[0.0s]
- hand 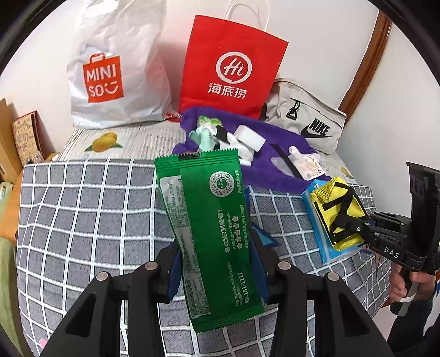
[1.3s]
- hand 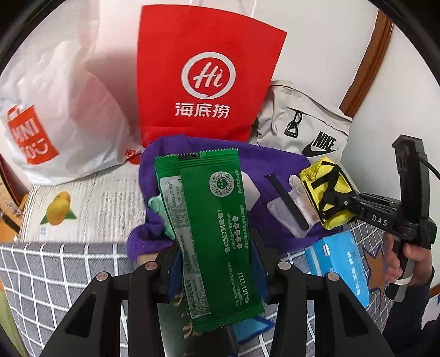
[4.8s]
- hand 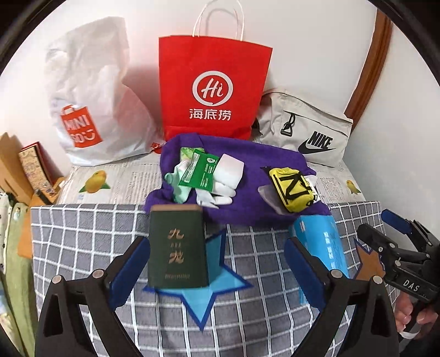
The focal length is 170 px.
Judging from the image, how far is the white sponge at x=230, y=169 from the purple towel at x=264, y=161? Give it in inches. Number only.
6.1
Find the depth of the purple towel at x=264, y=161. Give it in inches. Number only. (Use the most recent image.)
16.4
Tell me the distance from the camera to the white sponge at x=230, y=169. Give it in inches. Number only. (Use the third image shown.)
11.9
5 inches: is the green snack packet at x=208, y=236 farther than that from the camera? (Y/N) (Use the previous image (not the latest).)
N
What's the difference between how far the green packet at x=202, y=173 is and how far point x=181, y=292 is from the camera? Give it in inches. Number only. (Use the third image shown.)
3.2
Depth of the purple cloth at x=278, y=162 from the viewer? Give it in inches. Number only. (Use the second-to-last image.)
14.0
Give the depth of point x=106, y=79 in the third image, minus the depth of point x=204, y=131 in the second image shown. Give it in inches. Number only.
-4.7
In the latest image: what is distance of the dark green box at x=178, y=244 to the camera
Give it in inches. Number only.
8.3
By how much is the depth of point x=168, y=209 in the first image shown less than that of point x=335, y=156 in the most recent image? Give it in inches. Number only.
13.5
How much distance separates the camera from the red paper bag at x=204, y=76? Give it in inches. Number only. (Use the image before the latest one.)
8.6
